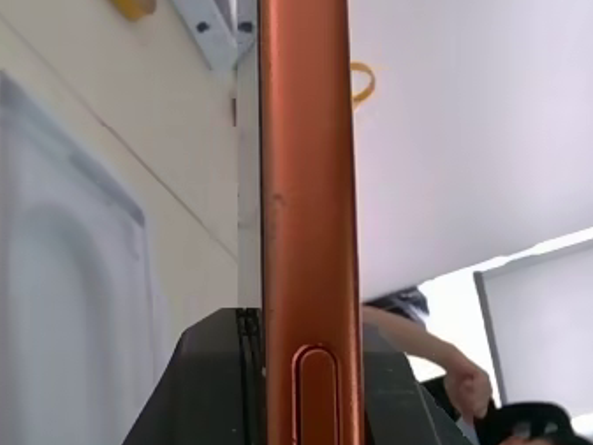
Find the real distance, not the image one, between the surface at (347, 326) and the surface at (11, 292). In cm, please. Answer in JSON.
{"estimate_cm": 15}
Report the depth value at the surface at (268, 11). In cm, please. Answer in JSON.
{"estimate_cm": 7}
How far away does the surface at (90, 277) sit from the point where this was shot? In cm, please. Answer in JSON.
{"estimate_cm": 24}
